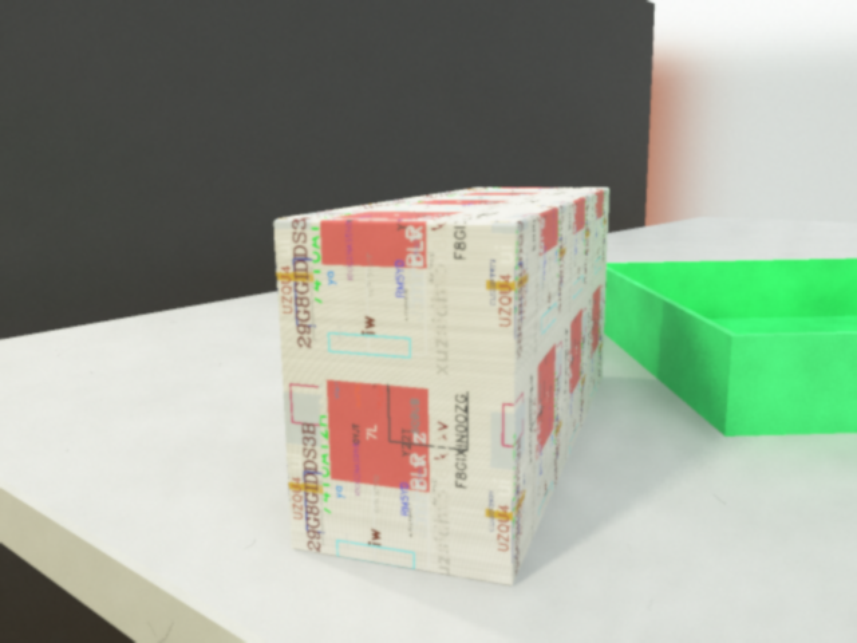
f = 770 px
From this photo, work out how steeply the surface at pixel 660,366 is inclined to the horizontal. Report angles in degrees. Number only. 90
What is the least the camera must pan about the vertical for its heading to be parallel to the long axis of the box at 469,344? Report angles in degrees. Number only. 19
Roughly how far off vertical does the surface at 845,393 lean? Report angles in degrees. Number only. 0
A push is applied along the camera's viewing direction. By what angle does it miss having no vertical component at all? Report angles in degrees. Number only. 12
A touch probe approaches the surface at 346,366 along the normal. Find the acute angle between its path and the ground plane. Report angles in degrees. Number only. 0
